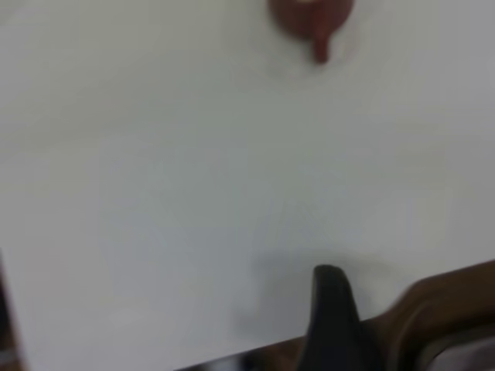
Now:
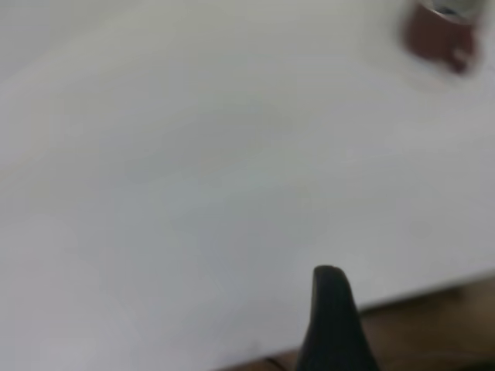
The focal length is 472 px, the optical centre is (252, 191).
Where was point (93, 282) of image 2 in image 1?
[129, 253]
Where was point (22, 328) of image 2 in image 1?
[61, 301]
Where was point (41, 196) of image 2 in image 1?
[67, 162]
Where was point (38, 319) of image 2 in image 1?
[76, 292]
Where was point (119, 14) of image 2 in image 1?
out of view
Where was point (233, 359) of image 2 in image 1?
[280, 333]
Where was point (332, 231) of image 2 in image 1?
[387, 195]
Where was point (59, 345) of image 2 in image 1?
[99, 319]
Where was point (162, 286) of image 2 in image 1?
[201, 257]
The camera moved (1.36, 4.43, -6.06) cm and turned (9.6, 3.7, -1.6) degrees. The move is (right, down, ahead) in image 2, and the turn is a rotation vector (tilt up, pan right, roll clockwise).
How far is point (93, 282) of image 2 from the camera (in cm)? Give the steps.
Same point in image 1: (129, 253)
Lens distortion: small
Without the rotation = (129, 253) rotated by (-9.6, -3.7, 1.6) degrees = (88, 334)
Parallax in y = 334 - 282 = 52 px
Pixels from centre = 334 - 191 = 143 px
Depth = (focal length * move down - pixels from centre * move ahead) / parallax = (472 * 4.43 - 143 * (-6.06)) / 52 = (2090.96 - (-866.58)) / 52 = 2957.54 / 52 = 56.9 cm
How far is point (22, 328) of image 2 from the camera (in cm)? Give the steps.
Same point in image 1: (61, 301)
Lens distortion: small
Without the rotation = (61, 301) rotated by (-9.6, -3.7, 1.6) degrees = (8, 387)
Parallax in y = 387 - 328 = 59 px
Pixels from centre = 387 - 191 = 196 px
Depth = (focal length * move down - pixels from centre * move ahead) / parallax = (472 * 4.43 - 196 * (-6.06)) / 59 = (2090.96 - (-1187.76)) / 59 = 3278.72 / 59 = 55.6 cm
